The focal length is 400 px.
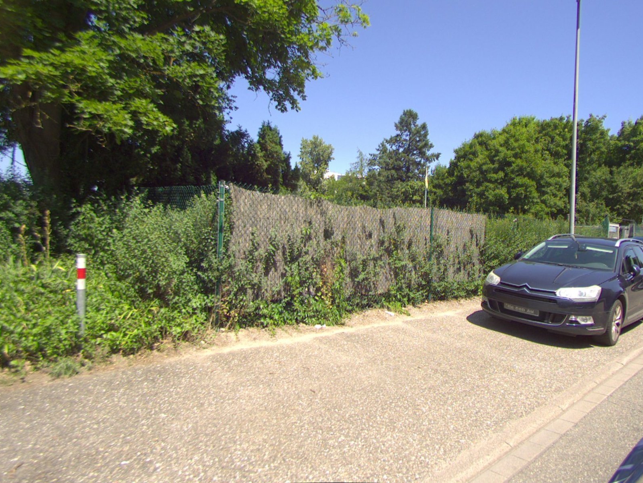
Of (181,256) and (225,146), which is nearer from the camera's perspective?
(181,256)

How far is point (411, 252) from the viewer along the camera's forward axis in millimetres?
6955

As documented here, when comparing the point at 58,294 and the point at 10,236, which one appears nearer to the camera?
the point at 58,294

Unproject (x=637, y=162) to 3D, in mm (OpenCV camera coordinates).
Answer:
(32077, -7661, 39212)

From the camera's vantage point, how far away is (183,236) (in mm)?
5577

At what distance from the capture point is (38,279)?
14.3ft

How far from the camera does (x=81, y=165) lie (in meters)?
9.10

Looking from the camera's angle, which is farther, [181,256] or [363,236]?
[363,236]

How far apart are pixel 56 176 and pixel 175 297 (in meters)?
4.44

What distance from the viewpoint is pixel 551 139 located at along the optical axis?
39501mm

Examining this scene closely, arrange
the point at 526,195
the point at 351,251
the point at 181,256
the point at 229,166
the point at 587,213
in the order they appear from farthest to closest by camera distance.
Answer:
the point at 526,195, the point at 587,213, the point at 229,166, the point at 351,251, the point at 181,256

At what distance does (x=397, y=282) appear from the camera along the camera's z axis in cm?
694

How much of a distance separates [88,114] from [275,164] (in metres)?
3.85

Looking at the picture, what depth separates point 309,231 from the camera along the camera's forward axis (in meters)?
5.72

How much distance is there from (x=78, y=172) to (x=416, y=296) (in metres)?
7.78

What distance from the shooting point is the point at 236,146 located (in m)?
8.64

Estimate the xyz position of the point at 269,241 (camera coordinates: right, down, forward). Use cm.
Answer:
(-69, 0, 534)

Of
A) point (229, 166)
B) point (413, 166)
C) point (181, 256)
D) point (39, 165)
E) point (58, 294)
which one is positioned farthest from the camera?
point (413, 166)

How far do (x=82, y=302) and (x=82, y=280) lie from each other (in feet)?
1.17

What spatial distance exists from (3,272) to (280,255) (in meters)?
3.05

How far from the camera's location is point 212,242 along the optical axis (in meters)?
5.04

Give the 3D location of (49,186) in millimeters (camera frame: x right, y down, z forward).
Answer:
(-4446, -858, 6710)

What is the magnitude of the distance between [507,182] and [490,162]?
339 centimetres
